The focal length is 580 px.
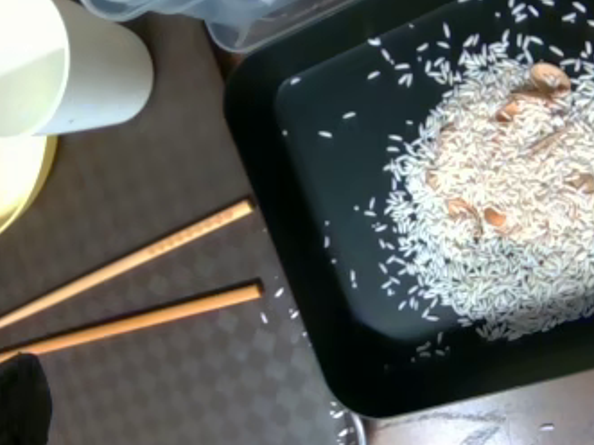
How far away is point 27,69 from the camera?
29.9 centimetres

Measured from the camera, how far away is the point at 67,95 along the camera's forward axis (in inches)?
10.48

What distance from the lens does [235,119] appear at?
0.991 ft

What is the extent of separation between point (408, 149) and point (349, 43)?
0.063 meters

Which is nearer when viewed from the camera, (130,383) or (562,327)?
(562,327)

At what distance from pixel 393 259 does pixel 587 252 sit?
0.309 feet

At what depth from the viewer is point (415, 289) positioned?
0.996 ft

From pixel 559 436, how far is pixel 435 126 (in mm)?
169

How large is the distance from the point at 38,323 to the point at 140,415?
0.093 m

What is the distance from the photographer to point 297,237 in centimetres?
31.2

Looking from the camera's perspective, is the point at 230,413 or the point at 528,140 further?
the point at 230,413

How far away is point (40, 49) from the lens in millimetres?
297

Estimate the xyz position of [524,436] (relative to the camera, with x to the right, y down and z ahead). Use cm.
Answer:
(11.7, 11.0, 29.8)

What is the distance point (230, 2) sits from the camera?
0.979 ft

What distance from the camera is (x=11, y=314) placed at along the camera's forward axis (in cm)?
40.4

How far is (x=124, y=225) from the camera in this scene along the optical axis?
0.363 m

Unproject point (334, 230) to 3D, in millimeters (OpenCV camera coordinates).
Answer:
(21, 4, 315)

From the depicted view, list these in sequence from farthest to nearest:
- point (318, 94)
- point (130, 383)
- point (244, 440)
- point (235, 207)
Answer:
point (130, 383) → point (244, 440) → point (235, 207) → point (318, 94)

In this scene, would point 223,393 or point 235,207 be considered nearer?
point 235,207

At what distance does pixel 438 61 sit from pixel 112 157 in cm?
20.2

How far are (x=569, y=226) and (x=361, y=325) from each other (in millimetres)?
118

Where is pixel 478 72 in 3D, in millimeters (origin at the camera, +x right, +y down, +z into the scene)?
(88, -73, 275)

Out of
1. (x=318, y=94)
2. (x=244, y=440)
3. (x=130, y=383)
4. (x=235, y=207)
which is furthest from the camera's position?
(x=130, y=383)
